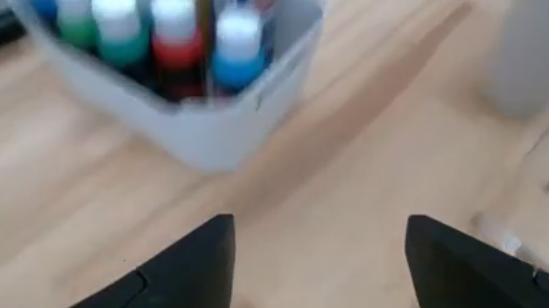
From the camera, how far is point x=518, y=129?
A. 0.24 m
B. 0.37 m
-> B
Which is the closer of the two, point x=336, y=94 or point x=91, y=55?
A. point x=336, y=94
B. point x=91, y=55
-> B
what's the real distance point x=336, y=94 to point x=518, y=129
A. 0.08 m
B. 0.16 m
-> B
